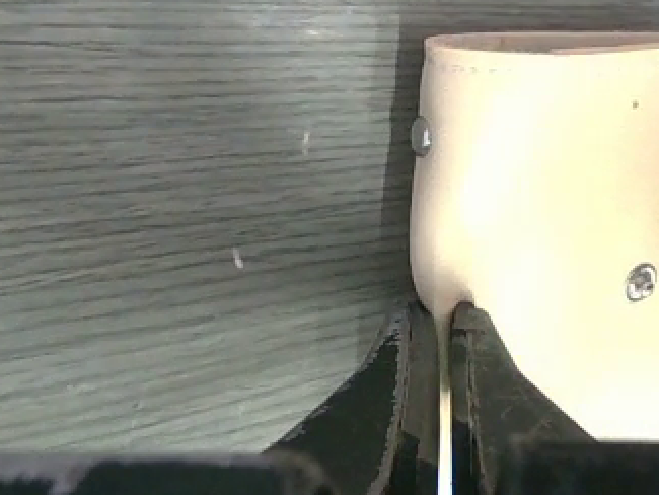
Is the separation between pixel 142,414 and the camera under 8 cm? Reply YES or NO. NO.
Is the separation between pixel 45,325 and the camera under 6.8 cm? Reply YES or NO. NO.
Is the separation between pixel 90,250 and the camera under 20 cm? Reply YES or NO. YES.
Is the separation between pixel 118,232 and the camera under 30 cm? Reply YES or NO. YES.
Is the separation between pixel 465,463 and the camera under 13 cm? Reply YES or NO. YES.
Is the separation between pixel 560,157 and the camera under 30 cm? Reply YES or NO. YES.
